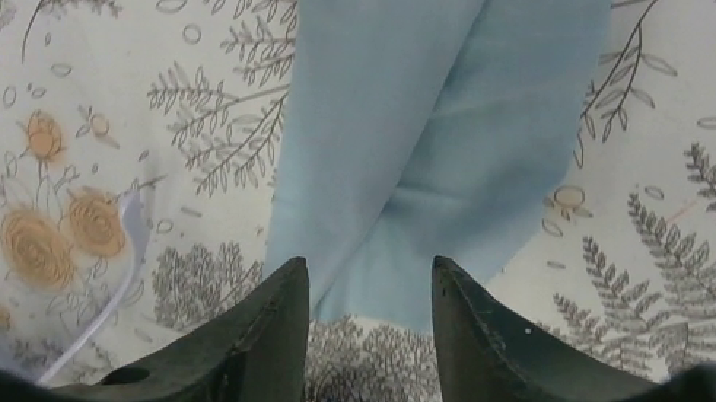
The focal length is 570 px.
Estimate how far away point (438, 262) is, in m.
0.152
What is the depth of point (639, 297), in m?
0.167
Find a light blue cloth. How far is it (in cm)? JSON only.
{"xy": [449, 42], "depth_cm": 15.5}
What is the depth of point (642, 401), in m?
0.040
